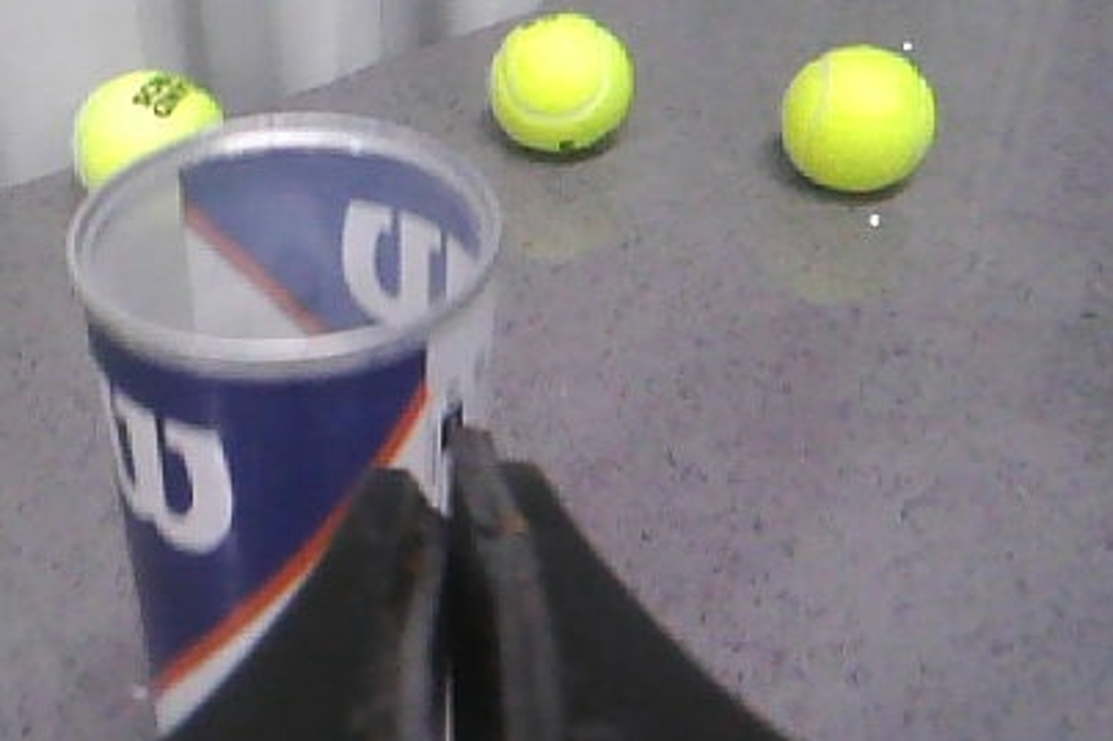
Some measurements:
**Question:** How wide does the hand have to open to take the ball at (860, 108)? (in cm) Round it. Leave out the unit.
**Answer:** 6

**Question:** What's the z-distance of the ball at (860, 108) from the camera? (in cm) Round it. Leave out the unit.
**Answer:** 59

